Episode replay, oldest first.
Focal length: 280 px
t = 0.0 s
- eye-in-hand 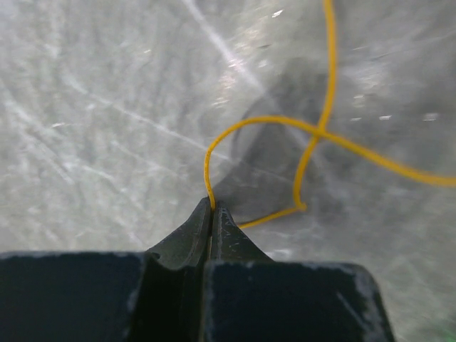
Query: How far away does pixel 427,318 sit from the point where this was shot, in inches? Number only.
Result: 5.9
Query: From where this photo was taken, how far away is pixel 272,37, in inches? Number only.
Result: 4.1
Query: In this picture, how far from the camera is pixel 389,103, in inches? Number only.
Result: 4.1
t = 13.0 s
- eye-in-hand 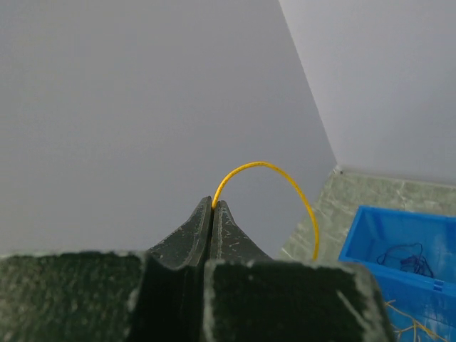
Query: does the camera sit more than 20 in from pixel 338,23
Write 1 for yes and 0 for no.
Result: 1
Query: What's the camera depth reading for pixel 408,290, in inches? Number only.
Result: 19.5
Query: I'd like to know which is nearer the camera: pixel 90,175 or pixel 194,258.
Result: pixel 194,258
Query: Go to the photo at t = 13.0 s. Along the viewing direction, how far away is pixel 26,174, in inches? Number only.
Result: 15.9
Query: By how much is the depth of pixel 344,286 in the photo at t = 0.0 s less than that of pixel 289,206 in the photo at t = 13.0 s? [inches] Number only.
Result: 30.6
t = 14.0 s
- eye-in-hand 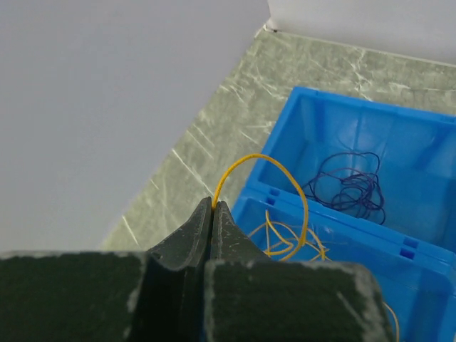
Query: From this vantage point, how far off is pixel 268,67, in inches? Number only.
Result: 21.4
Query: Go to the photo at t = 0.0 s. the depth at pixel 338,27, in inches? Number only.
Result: 3.8
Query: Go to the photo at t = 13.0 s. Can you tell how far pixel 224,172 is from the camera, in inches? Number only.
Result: 25.5
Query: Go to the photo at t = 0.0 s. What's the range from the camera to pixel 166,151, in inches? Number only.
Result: 5.7
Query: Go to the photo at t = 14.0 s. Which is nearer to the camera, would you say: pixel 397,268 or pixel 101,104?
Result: pixel 397,268
